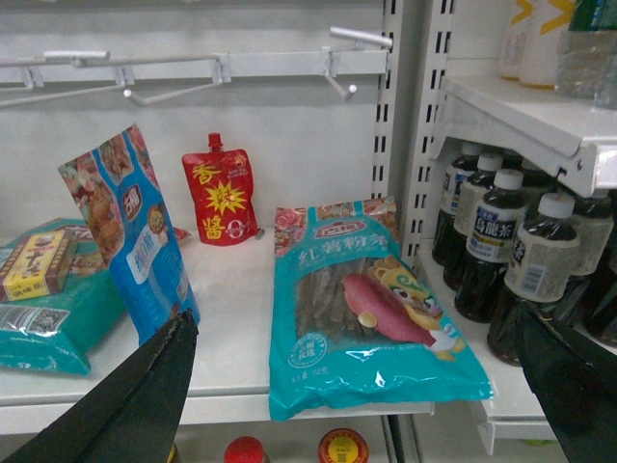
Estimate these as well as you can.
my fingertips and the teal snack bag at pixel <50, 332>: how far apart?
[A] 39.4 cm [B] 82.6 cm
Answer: [A]
